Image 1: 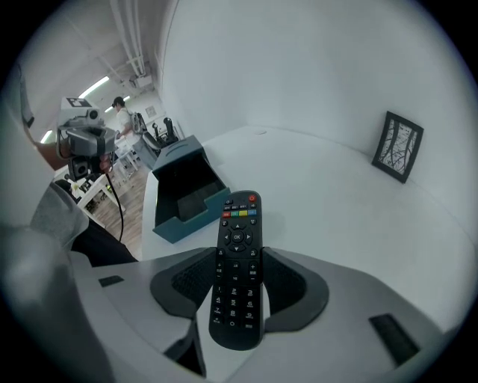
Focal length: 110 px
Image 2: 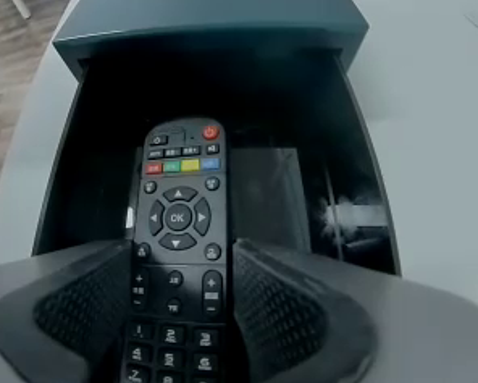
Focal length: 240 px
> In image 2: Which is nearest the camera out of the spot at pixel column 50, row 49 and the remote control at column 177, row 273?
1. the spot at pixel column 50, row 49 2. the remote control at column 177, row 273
2
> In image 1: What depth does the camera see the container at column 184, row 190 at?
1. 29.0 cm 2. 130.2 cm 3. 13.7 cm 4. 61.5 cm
1
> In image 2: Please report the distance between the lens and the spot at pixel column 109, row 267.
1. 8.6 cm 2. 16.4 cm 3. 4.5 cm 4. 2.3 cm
1
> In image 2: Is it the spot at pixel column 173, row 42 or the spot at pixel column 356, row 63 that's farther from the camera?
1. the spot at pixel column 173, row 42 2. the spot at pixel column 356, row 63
2
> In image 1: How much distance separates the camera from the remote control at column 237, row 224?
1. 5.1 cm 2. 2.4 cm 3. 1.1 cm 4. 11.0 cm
4
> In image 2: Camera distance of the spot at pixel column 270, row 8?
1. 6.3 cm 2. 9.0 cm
2
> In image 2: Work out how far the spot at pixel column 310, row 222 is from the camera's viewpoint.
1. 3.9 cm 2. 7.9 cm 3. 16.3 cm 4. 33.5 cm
3
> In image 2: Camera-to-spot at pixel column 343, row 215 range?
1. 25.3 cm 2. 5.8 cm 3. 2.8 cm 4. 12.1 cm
4
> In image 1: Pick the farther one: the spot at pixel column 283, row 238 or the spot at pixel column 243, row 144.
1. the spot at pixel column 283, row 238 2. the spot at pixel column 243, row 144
2
